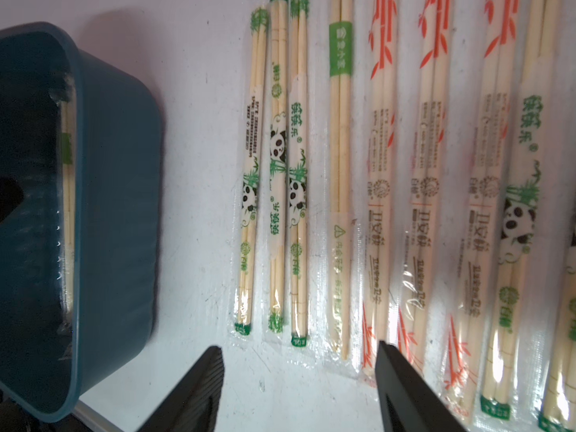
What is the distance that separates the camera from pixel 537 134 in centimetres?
10.9

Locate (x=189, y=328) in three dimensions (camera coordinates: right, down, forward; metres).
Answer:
(-0.077, 0.082, 0.219)

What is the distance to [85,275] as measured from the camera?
17.0cm

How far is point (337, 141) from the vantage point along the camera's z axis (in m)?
0.15

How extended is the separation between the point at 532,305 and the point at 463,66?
111mm

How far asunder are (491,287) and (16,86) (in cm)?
37.5

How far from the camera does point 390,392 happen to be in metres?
0.08

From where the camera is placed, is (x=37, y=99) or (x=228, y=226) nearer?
(x=228, y=226)

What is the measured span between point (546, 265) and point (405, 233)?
0.06 meters

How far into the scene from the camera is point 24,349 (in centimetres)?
25.2

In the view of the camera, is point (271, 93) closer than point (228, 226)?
Yes

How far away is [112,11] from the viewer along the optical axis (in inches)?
9.48

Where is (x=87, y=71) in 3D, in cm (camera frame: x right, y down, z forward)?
(-11.5, -7.8, 16.1)

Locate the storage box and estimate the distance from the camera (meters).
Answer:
[116, 177], 0.180 meters

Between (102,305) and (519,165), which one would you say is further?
(102,305)

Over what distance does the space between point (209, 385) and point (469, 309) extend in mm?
120

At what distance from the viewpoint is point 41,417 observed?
194 millimetres

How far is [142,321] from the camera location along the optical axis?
0.713 feet
